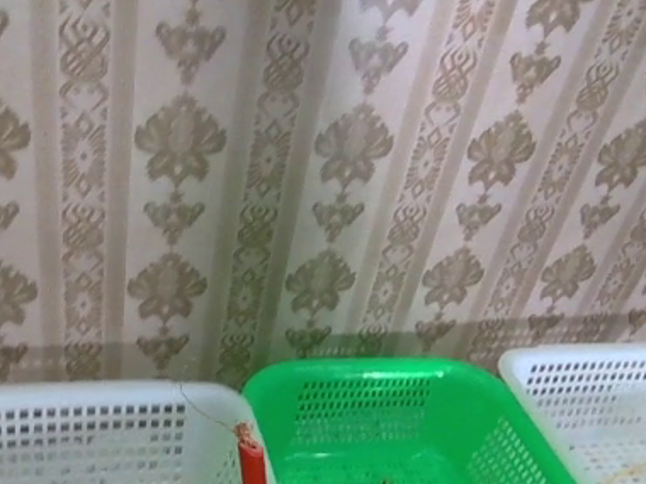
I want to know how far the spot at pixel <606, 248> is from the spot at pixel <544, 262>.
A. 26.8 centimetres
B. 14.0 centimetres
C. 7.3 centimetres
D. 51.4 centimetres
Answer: C
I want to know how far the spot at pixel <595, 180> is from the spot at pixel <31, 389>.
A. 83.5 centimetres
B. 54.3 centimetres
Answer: B
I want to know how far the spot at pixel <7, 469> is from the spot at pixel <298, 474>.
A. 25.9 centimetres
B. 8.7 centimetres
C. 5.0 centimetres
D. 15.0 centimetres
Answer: A
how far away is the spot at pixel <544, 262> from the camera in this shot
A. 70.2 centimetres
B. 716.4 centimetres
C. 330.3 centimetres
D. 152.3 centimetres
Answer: A
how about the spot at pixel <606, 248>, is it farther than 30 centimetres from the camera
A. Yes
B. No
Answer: A
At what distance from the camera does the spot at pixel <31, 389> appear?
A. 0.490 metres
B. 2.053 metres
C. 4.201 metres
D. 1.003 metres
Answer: A
